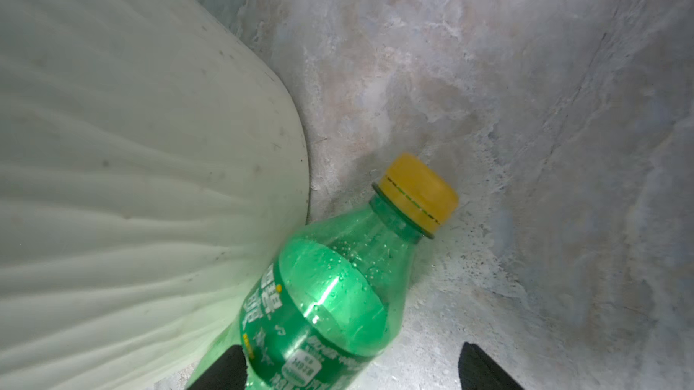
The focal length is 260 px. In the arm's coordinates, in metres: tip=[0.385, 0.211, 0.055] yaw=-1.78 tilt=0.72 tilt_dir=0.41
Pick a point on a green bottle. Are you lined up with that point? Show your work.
Green bottle: pixel (323, 303)
Going straight down, the gripper lands at: (348, 359)
Offset right in the picture ≈ -0.006 m
Offset up in the picture ≈ 0.019 m
Picture right, in the arm's axes = (cos(yaw), sin(yaw)) = (cos(-1.78), sin(-1.78)) = (-0.208, -0.978)
Picture up, in the arm's axes = (-sin(yaw), cos(yaw)) = (0.978, -0.208)
Move = offset right × picture right + offset up × picture up = -0.006 × (-0.208, -0.978) + 0.019 × (0.978, -0.208) = (0.020, 0.002) m
Goal = tip + move = (0.385, 0.211) + (0.020, 0.002) = (0.405, 0.213) m
Length of the move = √(0.020² + 0.002²) = 0.02010 m
Lined up (within 0.02 m)? 0.02010 ≥ 0.02, so no
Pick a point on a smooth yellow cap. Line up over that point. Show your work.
Smooth yellow cap: pixel (417, 196)
Going straight down, the gripper lands at: (348, 359)
Offset right in the picture ≈ 0.025 m
Offset up in the picture ≈ 0.055 m
Picture right, in the arm's axes = (cos(yaw), sin(yaw)) = (cos(-1.78), sin(-1.78)) = (-0.208, -0.978)
Picture up, in the arm's axes = (-sin(yaw), cos(yaw)) = (0.978, -0.208)
Move = offset right × picture right + offset up × picture up = 0.025 × (-0.208, -0.978) + 0.055 × (0.978, -0.208) = (0.049, -0.036) m
Goal = tip + move = (0.385, 0.211) + (0.049, -0.036) = (0.434, 0.175) m
Length of the move = √(0.049² + (-0.036)²) = 0.061 m
Lined up already (within 0.02 m)? 0.061 ≥ 0.02, so no
